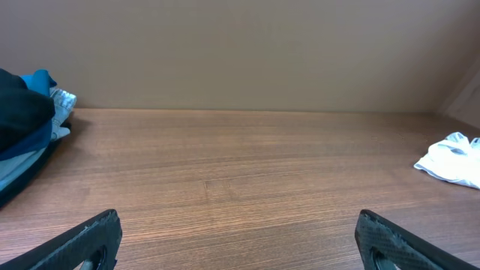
What distance along the pointing axis separates the jaws from the black cloth at pixel column 27, row 108?

roughly 9.3 inches

lateral offset of the black cloth at pixel column 27, row 108 from the gripper fingers?

11.3 inches to the left

